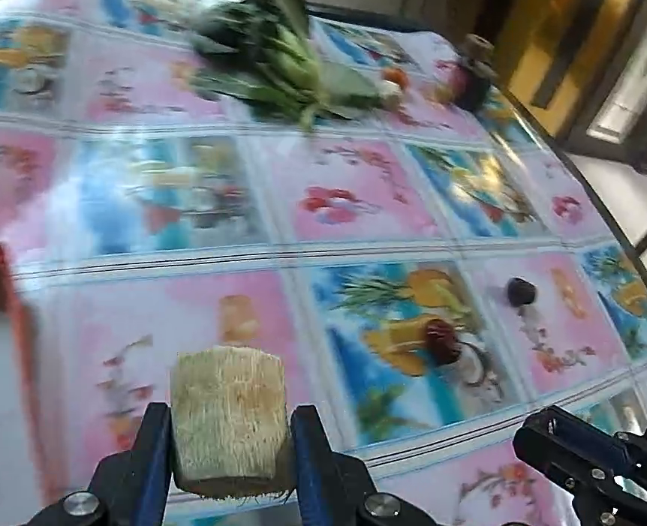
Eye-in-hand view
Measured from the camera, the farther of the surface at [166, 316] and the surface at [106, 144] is the surface at [106, 144].
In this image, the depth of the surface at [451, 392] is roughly 284 mm.
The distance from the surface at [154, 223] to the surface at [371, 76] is 358 mm.
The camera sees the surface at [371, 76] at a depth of 535 mm.
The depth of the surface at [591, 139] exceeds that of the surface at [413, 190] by 2065 mm.
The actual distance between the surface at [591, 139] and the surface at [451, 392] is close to 2843 mm.
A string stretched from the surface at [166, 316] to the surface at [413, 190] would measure 243 mm.
